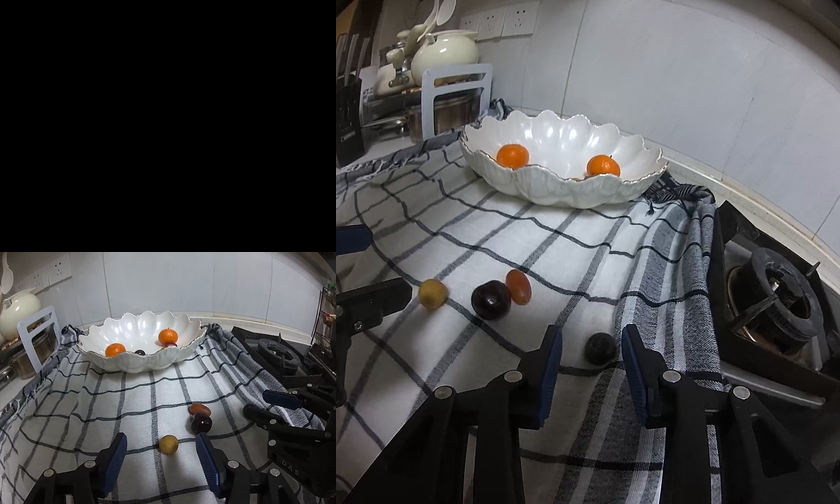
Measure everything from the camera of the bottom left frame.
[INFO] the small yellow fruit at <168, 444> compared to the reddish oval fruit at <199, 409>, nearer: small yellow fruit
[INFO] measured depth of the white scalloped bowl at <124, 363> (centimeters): 22
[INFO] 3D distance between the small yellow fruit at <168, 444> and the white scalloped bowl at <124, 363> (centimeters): 14
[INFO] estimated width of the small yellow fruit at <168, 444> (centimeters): 2
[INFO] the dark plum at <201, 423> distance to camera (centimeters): 18
